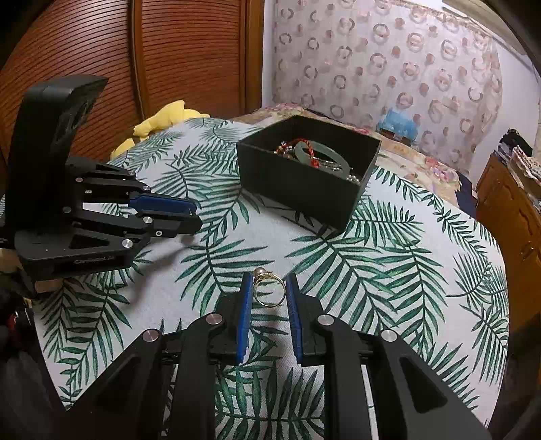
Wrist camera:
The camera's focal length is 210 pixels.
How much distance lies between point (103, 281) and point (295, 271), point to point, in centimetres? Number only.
18.0
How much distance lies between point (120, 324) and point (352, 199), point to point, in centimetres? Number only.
21.7
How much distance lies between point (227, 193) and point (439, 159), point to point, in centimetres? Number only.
206.1
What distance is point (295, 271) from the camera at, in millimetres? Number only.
164
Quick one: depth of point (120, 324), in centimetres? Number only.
12.4
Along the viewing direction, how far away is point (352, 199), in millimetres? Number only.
161
